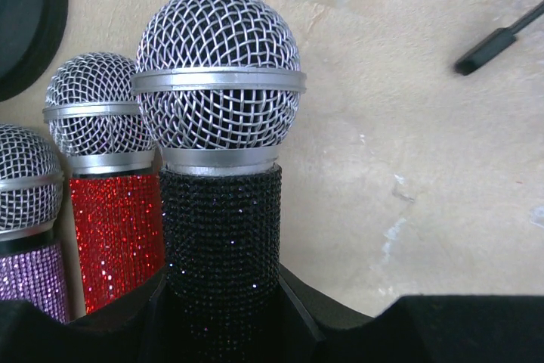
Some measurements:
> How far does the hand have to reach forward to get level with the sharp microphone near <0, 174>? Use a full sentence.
Only counting the approach direction, the sharp microphone near <0, 174> is forward of the fingertip plane by 0.022 m.
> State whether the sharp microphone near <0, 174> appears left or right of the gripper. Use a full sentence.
To bring the tool in line with the sharp microphone near <0, 174>, nudge it left.
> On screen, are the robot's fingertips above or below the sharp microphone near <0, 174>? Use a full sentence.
In the image, the robot's fingertips are below the sharp microphone near <0, 174>.
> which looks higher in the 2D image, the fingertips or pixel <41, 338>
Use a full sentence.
The fingertips are higher in the 2D image.
